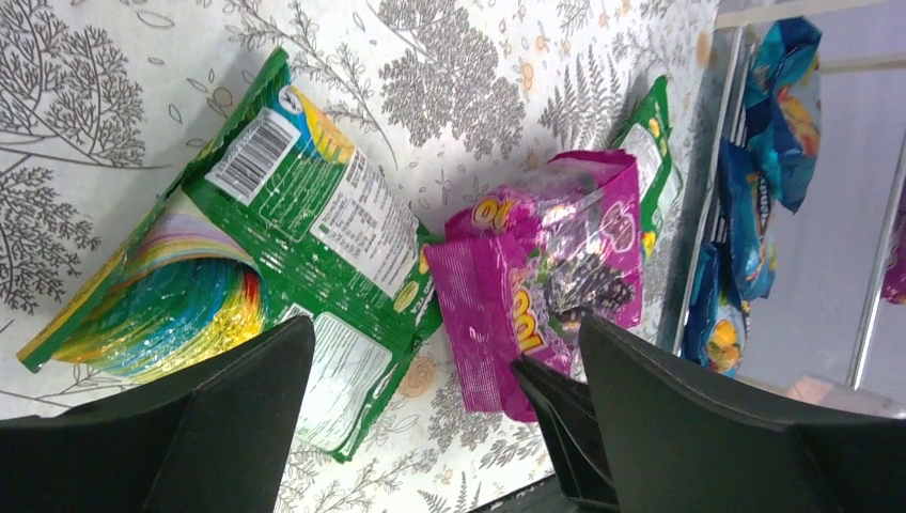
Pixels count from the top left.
Horizontal alignment with the purple bag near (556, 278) requires moving which way, left or right? Format: JSON Answer: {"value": "right"}
How far from the camera would you say the purple bag is? I need it in mm. Format: JSON Answer: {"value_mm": 281}
